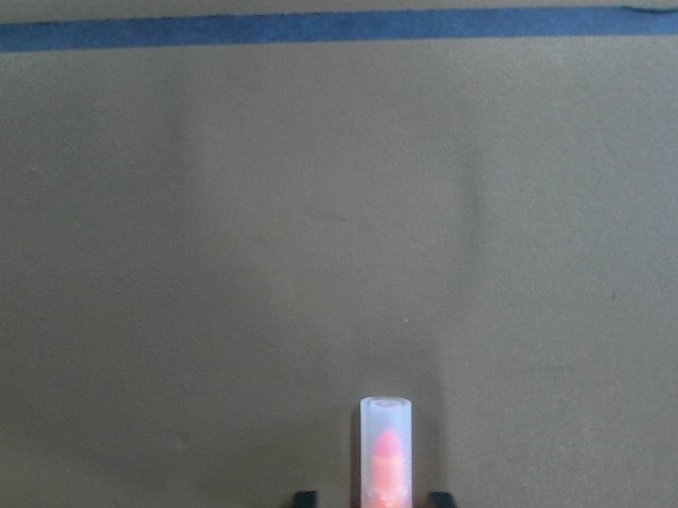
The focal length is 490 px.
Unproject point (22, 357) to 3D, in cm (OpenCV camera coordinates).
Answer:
(-10.5, 3.3, 16.3)

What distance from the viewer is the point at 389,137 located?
16.4cm

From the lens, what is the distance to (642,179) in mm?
161

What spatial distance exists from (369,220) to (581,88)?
0.083m

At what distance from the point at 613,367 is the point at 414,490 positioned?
0.248 ft

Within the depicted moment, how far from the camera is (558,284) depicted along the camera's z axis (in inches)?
6.31

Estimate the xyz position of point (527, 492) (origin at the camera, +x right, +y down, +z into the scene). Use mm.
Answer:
(60, 76, 157)

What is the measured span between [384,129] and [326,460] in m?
0.110

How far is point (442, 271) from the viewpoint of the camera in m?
0.161

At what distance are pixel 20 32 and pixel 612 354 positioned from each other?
0.226 metres

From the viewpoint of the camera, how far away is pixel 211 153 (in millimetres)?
165

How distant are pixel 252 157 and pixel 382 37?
0.195ft

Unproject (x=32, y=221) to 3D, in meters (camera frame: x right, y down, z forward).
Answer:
(-0.103, -0.012, 0.165)

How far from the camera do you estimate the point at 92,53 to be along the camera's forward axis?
6.60 inches

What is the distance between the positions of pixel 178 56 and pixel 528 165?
123 millimetres

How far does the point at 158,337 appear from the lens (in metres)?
0.163

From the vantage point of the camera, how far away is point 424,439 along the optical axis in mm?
159

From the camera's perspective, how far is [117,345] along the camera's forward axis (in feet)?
0.534
